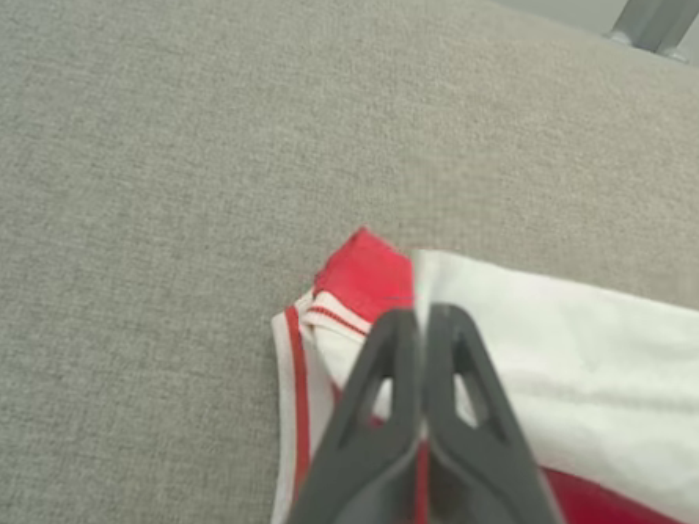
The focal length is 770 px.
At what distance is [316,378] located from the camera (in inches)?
8.46

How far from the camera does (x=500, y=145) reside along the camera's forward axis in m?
0.32

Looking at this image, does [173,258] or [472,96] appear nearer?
[173,258]

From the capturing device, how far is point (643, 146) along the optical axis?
35.3 cm

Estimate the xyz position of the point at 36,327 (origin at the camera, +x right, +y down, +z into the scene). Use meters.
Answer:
(-0.085, 0.018, 0.214)

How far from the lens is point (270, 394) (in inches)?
8.56

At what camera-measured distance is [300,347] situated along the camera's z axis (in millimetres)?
225

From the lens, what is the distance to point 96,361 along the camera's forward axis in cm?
21.2

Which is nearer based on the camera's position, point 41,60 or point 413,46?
point 41,60

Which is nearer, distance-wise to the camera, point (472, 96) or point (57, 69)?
point (57, 69)

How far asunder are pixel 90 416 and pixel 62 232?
0.06 meters

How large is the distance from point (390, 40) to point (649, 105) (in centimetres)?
13.9

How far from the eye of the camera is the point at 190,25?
1.062 feet

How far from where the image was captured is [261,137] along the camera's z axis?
0.939 ft

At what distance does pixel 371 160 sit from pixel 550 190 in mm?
75

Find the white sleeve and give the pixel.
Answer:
[680, 405]

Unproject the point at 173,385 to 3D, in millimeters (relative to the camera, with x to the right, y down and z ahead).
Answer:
(-48, 34, 213)
